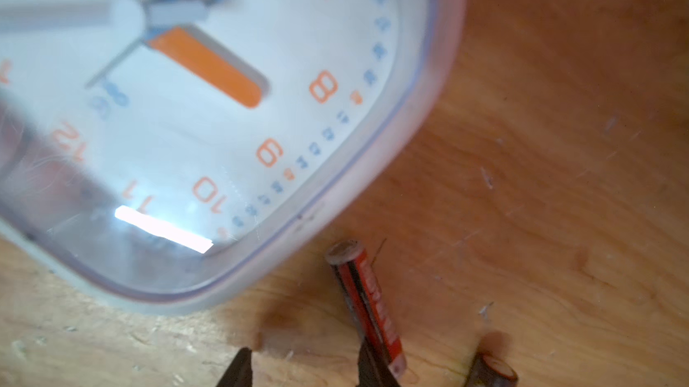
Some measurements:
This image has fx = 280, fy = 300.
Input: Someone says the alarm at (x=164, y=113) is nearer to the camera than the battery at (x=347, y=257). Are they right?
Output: Yes
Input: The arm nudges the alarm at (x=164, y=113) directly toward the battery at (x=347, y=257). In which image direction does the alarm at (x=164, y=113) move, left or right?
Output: Right
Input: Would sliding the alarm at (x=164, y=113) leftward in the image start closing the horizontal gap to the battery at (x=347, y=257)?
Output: No
